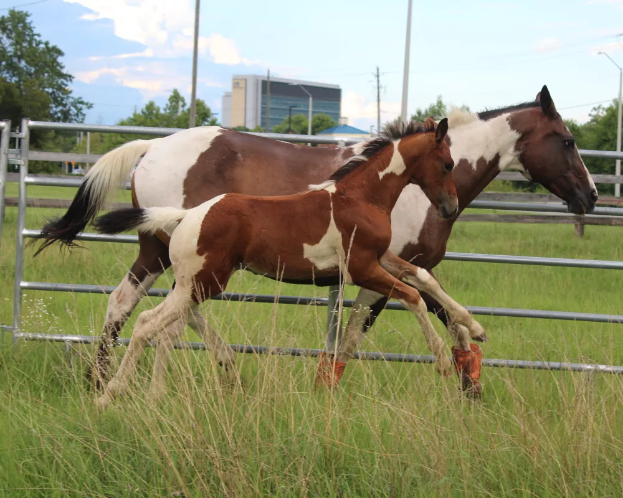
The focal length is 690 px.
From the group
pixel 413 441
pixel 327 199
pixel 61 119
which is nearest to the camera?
pixel 413 441

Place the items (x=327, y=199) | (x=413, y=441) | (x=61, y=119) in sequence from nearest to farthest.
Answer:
(x=413, y=441) < (x=327, y=199) < (x=61, y=119)

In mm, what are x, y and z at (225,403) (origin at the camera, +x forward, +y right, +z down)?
(3082, -385, 696)

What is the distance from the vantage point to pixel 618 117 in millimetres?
37500

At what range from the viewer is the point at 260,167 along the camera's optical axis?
4.24 meters

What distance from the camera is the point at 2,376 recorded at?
3.97m

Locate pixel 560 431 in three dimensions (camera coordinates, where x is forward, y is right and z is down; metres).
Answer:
(3.00, 1.09, 0.80)

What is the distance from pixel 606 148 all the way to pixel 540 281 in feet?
114

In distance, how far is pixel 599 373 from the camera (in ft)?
13.0

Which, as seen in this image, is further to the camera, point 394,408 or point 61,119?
point 61,119

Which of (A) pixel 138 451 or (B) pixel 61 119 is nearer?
(A) pixel 138 451

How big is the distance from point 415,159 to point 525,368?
1.31m

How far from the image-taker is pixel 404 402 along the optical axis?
2891 millimetres

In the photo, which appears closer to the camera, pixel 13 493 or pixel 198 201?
pixel 13 493

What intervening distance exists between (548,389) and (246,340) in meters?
1.99

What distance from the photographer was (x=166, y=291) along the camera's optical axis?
15.3 ft

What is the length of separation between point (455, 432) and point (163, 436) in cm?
111

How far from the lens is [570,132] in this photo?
432 cm

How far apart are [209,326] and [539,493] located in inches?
62.9

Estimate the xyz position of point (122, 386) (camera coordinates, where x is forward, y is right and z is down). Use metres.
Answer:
(3.32, -0.92, 0.67)

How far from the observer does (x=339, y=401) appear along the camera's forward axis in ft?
11.0

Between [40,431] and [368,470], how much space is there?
144 cm

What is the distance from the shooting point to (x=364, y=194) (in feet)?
12.1
